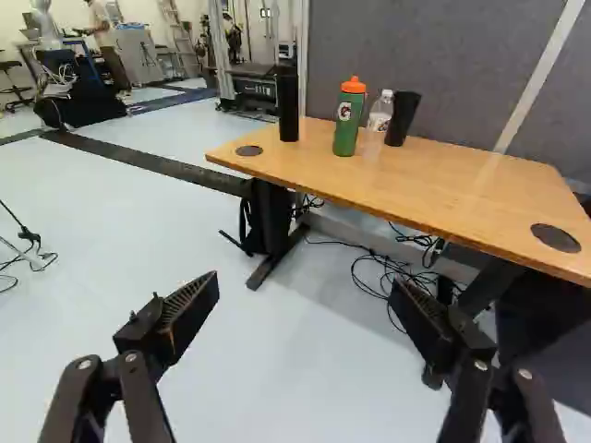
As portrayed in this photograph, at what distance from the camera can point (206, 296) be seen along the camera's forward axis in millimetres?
160

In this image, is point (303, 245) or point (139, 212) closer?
point (303, 245)

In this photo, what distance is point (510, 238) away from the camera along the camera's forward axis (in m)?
0.435

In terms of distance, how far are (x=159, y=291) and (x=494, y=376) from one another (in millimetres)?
1262

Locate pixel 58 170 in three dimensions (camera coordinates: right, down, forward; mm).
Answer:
(-2324, -575, 2011)

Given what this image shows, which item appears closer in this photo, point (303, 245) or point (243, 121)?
point (303, 245)

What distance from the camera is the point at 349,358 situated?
85.3 cm

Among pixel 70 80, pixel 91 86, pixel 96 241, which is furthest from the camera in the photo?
pixel 91 86

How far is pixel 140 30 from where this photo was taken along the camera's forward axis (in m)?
4.294

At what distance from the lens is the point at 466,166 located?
2.280 feet

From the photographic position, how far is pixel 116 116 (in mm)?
3318

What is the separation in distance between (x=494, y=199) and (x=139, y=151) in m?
2.958

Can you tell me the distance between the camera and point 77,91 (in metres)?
2.801

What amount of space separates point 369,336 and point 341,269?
36.3cm

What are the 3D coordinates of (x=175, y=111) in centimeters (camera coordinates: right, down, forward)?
(-212.7, -199.4, 362.7)

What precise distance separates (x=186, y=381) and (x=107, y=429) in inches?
10.14

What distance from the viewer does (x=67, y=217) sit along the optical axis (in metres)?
1.476

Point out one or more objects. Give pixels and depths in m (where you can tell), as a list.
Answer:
- wooden desk (443, 190): 0.580 m
- grey partition (406, 65): 0.801 m
- black bag (268, 217): 1.032 m
- tall black container (289, 109): 0.728 m
- green bottle (347, 125): 0.653 m
- clear bottle (380, 118)
